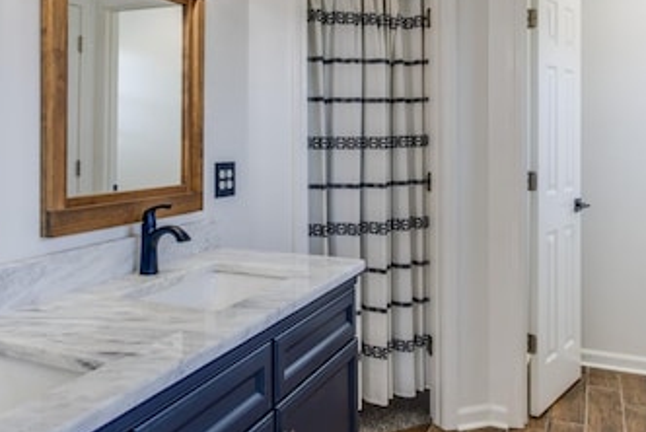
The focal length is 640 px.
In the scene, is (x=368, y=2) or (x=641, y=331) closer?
(x=368, y=2)

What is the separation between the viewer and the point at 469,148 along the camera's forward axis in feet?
8.94

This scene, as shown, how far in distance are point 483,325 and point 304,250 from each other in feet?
2.98

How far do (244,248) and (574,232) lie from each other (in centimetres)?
177

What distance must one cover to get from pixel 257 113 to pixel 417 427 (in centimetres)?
153

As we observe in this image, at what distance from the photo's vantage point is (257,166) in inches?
93.8

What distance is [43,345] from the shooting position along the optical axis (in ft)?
3.81

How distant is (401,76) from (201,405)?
6.32 ft

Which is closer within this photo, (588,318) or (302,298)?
(302,298)

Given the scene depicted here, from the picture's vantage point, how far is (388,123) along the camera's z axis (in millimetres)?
2719

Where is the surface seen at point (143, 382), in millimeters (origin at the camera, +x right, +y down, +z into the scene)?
(-270, 244, 982)

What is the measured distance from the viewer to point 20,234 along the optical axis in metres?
1.43

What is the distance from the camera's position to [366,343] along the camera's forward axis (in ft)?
9.21

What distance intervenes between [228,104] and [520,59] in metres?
1.28

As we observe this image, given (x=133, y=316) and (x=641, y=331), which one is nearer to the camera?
(x=133, y=316)

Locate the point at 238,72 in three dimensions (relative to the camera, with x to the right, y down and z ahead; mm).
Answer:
(-310, -523, 2264)

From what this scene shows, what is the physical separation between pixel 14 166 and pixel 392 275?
1.78 metres

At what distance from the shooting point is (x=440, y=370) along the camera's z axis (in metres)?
2.83

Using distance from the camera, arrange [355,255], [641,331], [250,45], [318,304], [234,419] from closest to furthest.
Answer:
1. [234,419]
2. [318,304]
3. [250,45]
4. [355,255]
5. [641,331]

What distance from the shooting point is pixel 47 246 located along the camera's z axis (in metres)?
1.50

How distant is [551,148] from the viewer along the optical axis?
9.55 feet

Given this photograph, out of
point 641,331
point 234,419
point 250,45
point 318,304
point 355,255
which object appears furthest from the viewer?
point 641,331

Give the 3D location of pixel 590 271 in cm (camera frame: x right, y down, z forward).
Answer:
(143, 29, 351)
